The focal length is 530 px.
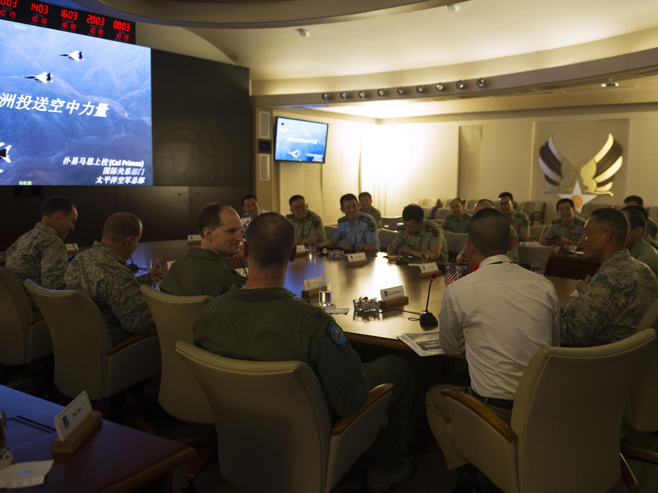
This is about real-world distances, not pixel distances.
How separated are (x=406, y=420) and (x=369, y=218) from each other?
3926mm

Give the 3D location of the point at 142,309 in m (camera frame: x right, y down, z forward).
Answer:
(-1.07, 0.36, 3.05)

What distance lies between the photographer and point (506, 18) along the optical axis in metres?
7.87

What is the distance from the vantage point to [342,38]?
9.39m

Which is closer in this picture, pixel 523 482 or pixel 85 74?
pixel 523 482

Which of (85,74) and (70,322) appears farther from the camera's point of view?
(85,74)

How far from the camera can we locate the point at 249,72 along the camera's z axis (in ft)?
35.3

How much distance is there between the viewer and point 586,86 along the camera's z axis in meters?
9.67

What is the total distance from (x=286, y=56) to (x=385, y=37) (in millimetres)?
2156

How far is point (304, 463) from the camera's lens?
1854 mm

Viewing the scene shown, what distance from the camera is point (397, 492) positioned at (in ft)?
8.38

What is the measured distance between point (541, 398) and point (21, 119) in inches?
311

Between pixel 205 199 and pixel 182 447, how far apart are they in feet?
28.6

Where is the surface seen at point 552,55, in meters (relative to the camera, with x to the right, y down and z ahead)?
(3.59, -3.08, 8.41)

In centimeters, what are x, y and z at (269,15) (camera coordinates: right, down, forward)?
(-74, -287, 660)

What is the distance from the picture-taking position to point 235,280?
114 inches

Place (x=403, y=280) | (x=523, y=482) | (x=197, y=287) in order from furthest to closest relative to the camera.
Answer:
(x=403, y=280) > (x=197, y=287) > (x=523, y=482)

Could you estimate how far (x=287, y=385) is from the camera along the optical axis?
166 centimetres

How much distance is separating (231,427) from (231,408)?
12 cm

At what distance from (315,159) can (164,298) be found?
32.5ft

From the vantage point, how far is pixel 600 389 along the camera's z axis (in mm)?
1817

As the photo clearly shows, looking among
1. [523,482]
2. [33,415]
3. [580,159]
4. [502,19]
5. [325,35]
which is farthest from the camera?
[580,159]

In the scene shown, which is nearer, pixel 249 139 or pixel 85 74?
pixel 85 74
